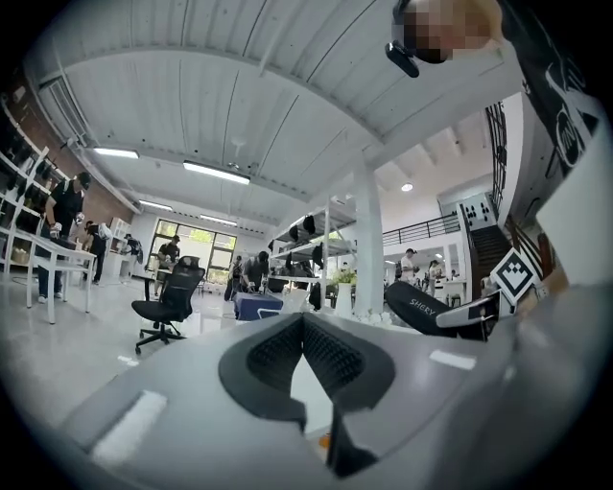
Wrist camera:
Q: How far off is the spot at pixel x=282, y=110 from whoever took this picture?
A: 145 centimeters.
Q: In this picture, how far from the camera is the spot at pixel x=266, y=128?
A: 170 centimeters.
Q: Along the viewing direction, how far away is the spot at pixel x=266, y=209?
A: 430 centimeters.
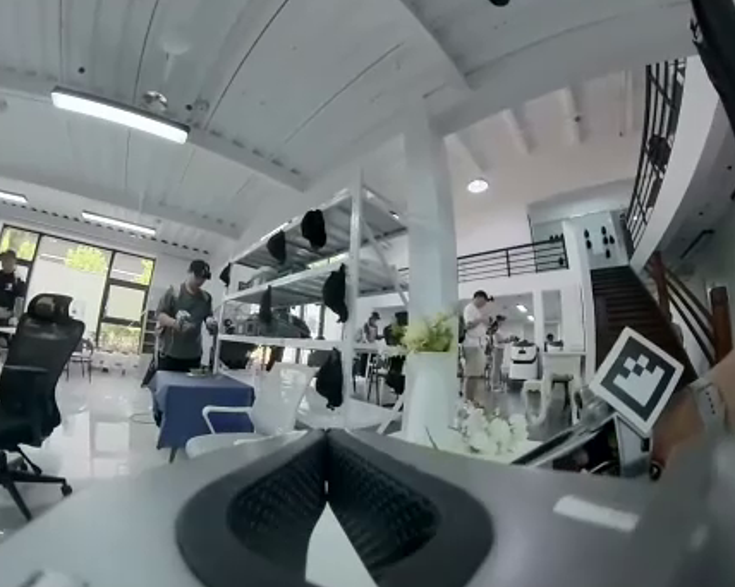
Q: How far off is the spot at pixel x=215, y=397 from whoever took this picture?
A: 146 centimeters.
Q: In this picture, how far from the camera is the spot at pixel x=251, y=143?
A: 234 centimeters.
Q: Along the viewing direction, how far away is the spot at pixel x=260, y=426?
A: 127 centimeters.
